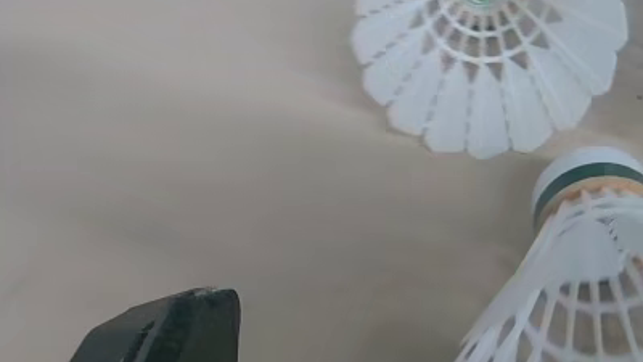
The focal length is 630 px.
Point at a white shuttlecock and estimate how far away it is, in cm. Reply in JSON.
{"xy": [491, 31], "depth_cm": 17.3}
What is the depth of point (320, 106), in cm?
19.0
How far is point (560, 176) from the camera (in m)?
0.141
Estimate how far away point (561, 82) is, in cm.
16.9
